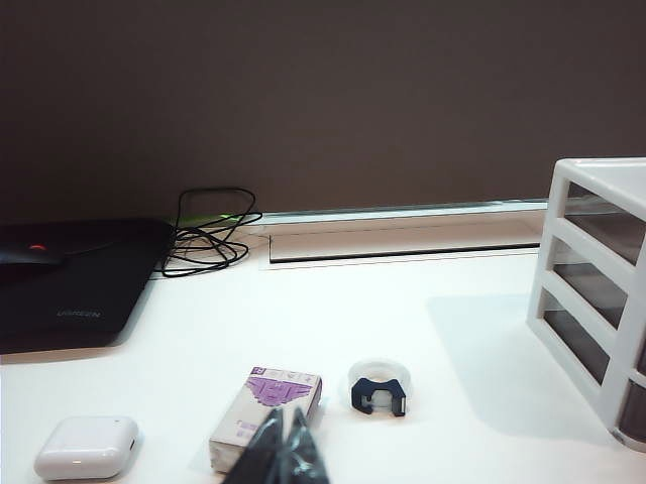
<question>Aligning with the earphone case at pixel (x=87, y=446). Lateral correction? Vertical correction, in centimetres? Roughly is fine. Digits only. Positive means right and up.</question>
<answer>-14, -17</answer>
<question>What forward distance along the gripper's pointing direction separates the fingertips from the earphone case, in centimetres? Roughly is fine. Digits only.</question>
<answer>12</answer>
